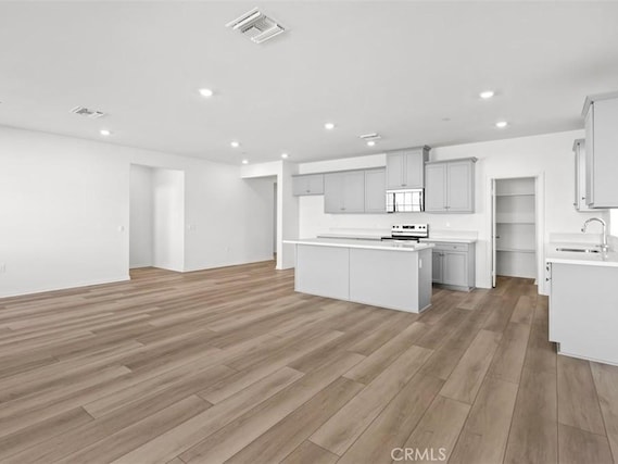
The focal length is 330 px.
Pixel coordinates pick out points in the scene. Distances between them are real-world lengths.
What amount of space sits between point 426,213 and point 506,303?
2.36 m

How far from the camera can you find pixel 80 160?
577 centimetres

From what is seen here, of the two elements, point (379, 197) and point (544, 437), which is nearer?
point (544, 437)

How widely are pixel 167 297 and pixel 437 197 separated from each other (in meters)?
5.10

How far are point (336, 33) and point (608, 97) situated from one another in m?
2.34

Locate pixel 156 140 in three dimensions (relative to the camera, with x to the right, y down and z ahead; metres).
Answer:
(-2.85, -1.71, 5.95)

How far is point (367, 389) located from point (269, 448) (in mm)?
902

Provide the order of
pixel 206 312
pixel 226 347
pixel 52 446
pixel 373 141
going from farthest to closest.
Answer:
pixel 373 141 → pixel 206 312 → pixel 226 347 → pixel 52 446

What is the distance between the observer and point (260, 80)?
3.37m

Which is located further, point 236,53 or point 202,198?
point 202,198

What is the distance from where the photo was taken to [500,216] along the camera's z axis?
712cm

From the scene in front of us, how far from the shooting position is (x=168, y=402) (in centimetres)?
215

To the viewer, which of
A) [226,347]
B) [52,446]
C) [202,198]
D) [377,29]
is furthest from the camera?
[202,198]

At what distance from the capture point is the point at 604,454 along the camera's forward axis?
178 cm

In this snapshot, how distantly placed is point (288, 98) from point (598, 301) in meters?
3.67

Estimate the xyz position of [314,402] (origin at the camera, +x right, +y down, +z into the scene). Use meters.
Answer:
(0.03, 1.15, 2.19)

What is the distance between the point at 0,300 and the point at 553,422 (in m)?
6.71

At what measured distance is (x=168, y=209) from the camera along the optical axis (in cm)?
799

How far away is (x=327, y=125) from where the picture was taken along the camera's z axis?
5045mm

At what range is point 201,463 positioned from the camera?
1.60 metres

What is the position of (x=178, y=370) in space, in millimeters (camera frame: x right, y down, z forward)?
(-1073, 1132, 2623)

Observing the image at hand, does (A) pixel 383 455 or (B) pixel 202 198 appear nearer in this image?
(A) pixel 383 455

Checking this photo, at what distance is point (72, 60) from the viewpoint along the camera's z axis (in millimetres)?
2858
